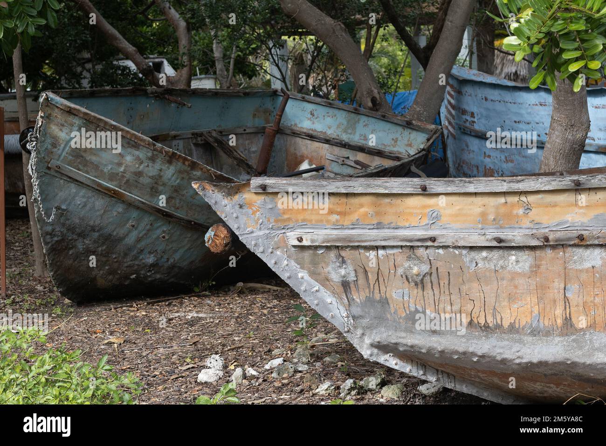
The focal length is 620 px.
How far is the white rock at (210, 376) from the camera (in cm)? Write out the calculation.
Opposite edges: (197, 375), (223, 375)
Real size ≈ 15.0 cm
Size in pixels = 223 − 197 = 26 px
Distance from the camera = focal length × real size / size in pixels = 620 × 15.0 / 26 = 357.7 cm
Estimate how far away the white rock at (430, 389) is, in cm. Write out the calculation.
Opposite edges: (418, 391), (442, 386)
Real size ≈ 13.8 cm
Size in pixels = √((442 − 418)² + (391 − 386)²) = 25 px
Distance from the camera = focal length × real size / size in pixels = 620 × 13.8 / 25 = 342.2 cm
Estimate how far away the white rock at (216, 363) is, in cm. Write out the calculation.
Opposite edges: (205, 363), (224, 363)
Real size ≈ 11.4 cm
Size in pixels = 224 − 205 = 19 px
Distance from the camera = focal length × real size / size in pixels = 620 × 11.4 / 19 = 372.0 cm
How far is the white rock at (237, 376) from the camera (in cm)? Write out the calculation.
Opposite edges: (237, 367), (237, 384)
Real size ≈ 10.1 cm
Size in pixels = 384 − 367 = 17 px
Distance from the camera = focal length × real size / size in pixels = 620 × 10.1 / 17 = 368.4 cm
